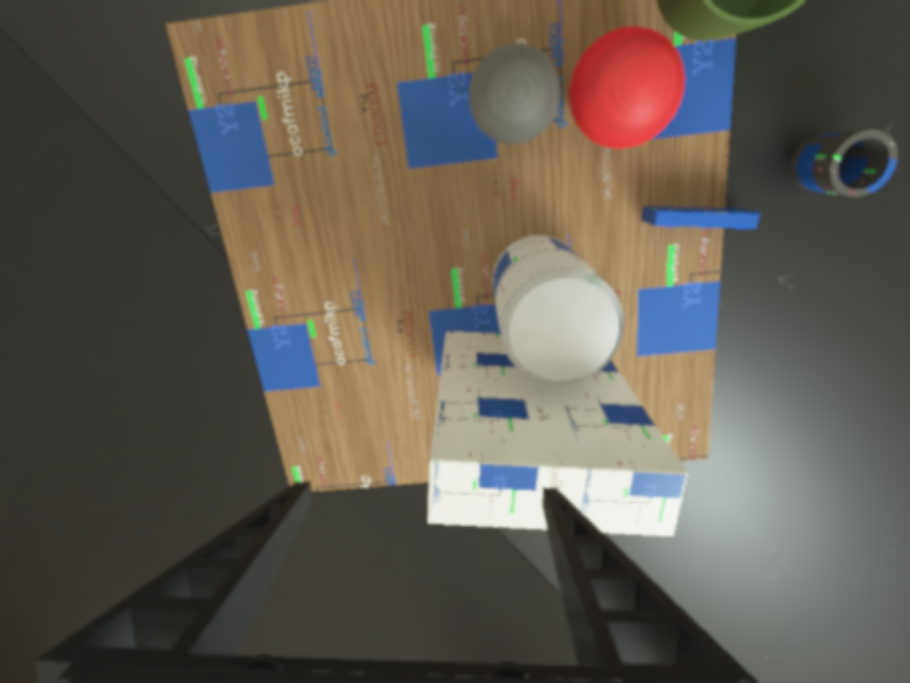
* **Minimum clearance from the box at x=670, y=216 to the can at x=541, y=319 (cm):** 5.2
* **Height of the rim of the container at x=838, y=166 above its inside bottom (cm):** 3.9
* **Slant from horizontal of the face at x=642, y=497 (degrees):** 0
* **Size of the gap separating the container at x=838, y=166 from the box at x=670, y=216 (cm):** 3.7
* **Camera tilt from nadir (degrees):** 20
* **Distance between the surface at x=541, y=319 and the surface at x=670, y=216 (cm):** 14.0
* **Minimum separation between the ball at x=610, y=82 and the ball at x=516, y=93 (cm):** 0.5
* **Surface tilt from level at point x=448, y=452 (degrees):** 88
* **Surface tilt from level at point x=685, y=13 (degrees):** 87
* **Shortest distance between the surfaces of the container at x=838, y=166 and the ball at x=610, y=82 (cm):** 9.9
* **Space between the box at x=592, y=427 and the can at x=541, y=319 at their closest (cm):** 1.3
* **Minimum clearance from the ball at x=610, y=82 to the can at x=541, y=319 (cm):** 6.6
